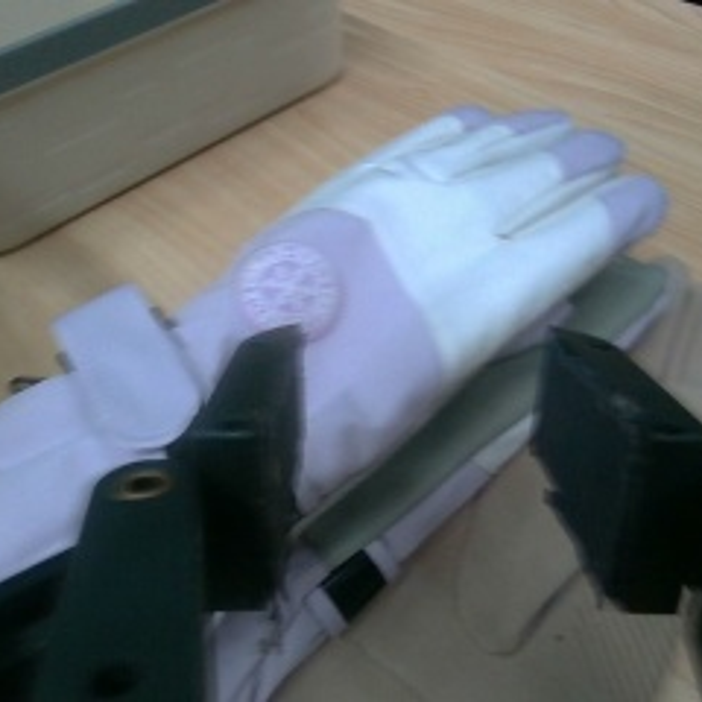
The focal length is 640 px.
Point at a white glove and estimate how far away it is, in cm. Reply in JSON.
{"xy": [431, 255], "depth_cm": 17.8}
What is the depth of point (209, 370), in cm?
16.4
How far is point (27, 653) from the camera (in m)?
0.061
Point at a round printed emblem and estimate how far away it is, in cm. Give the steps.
Location: (288, 288)
Endpoints: (237, 278), (341, 297)
Size in the image = √((341 - 237)² + (297 - 278)²) = 106 px
Physical size ≈ 2.9 cm
Distance from the camera = focal length × physical size / size in the image = 640 × 2.9 / 106 = 17.5 cm
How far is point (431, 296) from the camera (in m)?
0.169
